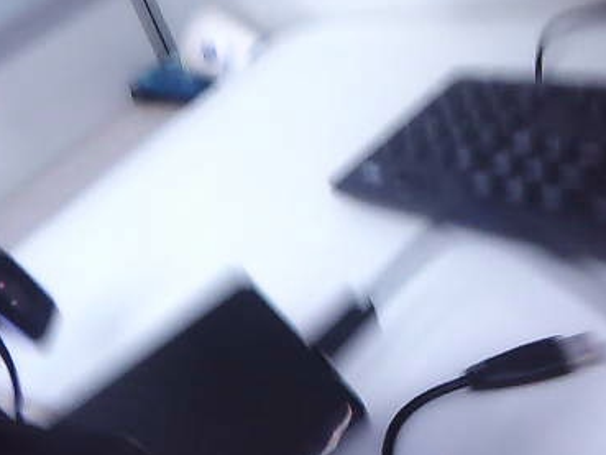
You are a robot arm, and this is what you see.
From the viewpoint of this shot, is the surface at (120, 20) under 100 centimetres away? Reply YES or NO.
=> YES
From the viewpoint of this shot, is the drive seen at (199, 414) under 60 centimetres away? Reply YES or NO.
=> YES
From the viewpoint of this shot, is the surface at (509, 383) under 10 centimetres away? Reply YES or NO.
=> NO
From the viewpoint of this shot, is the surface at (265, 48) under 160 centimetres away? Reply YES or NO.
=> YES
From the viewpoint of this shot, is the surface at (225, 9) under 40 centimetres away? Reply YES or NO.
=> NO
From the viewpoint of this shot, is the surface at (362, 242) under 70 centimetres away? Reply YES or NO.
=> YES
